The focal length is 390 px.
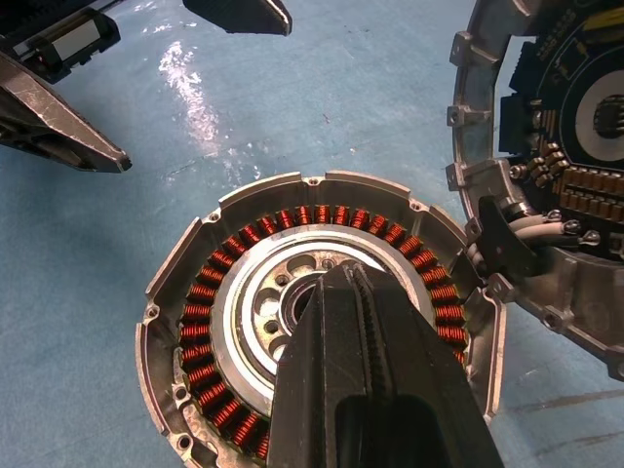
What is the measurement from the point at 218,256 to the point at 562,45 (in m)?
0.104

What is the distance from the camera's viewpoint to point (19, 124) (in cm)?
9.9

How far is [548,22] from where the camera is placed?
79mm

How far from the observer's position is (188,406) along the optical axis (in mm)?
99

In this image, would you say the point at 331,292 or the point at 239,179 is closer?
the point at 331,292

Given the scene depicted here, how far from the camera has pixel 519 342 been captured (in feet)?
0.411

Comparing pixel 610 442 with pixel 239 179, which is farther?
pixel 239 179

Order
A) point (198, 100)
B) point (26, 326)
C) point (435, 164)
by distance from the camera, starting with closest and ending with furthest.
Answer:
point (26, 326) < point (435, 164) < point (198, 100)

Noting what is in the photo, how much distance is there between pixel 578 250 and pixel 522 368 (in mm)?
58

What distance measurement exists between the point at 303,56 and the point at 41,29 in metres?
0.140

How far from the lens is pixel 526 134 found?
91 millimetres

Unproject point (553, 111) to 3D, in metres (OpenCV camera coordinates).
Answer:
(0.055, -0.027, 0.083)

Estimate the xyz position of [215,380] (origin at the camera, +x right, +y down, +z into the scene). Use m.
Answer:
(-0.023, 0.039, 0.101)

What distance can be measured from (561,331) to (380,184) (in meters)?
0.066

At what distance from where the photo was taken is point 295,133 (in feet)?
0.639

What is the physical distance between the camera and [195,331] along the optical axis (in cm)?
10.8

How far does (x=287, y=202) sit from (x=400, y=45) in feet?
0.527

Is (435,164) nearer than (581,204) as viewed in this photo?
No

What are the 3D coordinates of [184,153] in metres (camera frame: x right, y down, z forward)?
(-0.060, -0.040, 0.191)

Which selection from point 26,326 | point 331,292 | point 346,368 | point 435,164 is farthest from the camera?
point 435,164

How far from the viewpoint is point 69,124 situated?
0.097 m

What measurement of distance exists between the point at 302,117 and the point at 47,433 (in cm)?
16.9

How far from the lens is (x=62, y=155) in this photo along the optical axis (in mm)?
106
